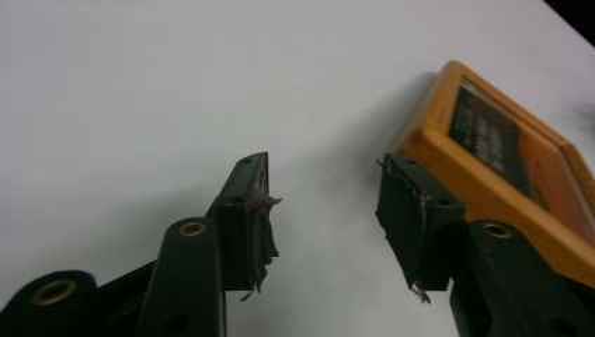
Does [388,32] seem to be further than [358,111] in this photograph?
Yes

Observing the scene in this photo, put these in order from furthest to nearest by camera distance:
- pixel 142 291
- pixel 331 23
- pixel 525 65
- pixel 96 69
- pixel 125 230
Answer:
pixel 525 65, pixel 331 23, pixel 96 69, pixel 125 230, pixel 142 291

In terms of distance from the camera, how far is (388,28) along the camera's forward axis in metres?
0.280

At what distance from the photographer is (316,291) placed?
138 millimetres

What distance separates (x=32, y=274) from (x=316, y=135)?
14.4 centimetres

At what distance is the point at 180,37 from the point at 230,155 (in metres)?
0.092

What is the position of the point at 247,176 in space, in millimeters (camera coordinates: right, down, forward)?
(-15, 2, 89)

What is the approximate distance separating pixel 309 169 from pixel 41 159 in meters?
0.124

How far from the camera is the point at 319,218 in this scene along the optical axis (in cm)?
15.7

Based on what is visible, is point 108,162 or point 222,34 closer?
point 108,162

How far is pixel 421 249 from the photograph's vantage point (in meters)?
0.077

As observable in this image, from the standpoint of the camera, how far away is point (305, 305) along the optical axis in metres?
0.133

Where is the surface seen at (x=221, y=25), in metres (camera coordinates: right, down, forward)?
(-0.053, -0.099, 0.210)

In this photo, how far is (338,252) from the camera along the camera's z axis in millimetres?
151

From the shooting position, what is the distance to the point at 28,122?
13.6cm

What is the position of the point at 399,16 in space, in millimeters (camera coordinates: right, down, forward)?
(101, -151, 301)

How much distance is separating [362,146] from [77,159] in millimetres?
151

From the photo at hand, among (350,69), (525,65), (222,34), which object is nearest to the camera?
(222,34)

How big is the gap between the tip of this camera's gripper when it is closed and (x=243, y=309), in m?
0.061

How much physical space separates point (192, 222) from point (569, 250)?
13.1 centimetres

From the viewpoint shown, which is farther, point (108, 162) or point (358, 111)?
point (358, 111)

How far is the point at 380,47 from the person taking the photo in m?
0.261

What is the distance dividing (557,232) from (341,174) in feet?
0.322

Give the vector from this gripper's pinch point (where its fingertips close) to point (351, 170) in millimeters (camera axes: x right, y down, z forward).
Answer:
(22, -6, 67)

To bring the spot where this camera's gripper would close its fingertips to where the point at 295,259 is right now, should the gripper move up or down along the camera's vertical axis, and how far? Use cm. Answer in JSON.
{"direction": "down", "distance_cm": 3.5}

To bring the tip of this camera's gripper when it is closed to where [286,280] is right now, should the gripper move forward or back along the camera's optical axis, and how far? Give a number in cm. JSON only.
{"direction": "forward", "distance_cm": 2.3}

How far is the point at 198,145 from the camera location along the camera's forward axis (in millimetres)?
157
